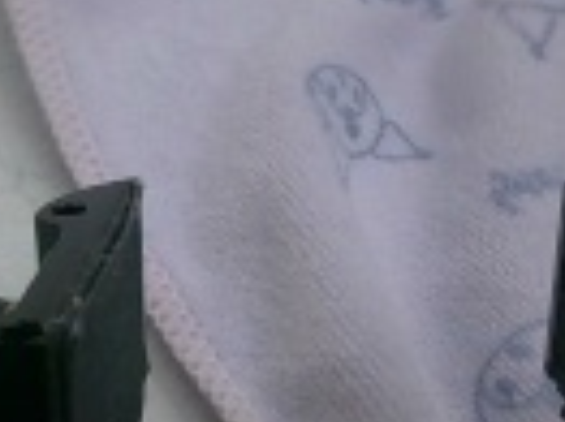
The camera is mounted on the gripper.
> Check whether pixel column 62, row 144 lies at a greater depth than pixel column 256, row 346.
Yes
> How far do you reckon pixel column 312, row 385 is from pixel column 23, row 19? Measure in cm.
~8.3 centimetres
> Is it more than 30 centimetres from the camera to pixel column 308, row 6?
No
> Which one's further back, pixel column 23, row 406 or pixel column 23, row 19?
Pixel column 23, row 19
